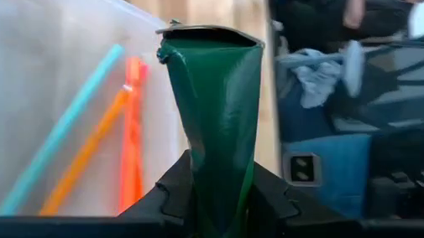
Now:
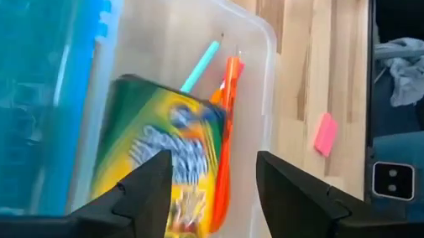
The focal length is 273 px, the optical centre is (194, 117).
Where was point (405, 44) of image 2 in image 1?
[307, 54]
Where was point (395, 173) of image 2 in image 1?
[304, 163]
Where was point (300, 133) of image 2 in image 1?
hidden
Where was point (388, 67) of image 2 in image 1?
[295, 74]
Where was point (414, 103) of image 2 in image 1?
[321, 105]
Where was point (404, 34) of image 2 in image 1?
[305, 46]
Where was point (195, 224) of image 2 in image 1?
hidden
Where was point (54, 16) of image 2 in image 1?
out of view
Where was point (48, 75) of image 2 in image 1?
out of view
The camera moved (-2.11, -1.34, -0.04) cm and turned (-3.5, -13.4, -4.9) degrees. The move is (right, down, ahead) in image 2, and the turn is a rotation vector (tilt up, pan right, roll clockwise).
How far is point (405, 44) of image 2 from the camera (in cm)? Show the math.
In image 1: (307, 54)
Lens distortion: small
Corrected for the turn = (307, 54) rotated by (3.5, 13.4, 4.9) degrees = (401, 40)
Disparity in x = 401 − 405 = -4 px, too small to triangulate
Estimated depth ≈ 114.4 cm
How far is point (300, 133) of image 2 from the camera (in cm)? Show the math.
In image 1: hidden, so can't triangulate
Estimated depth ≈ 28.6 cm
